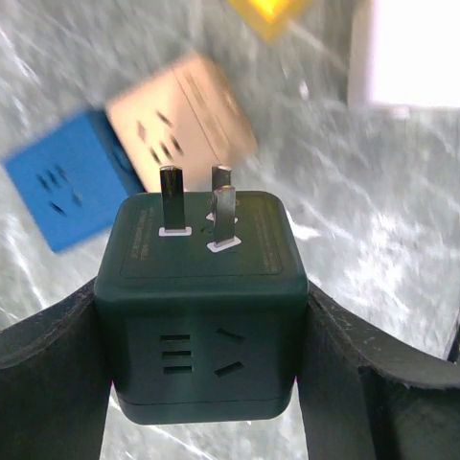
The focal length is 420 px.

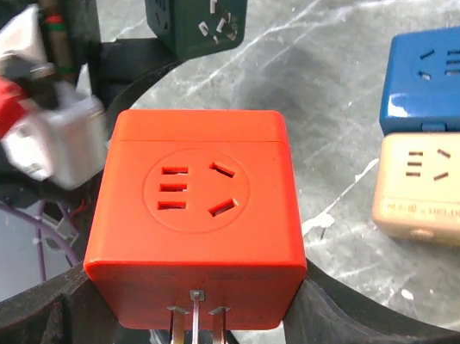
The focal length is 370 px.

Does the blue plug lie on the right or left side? right
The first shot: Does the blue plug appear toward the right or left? left
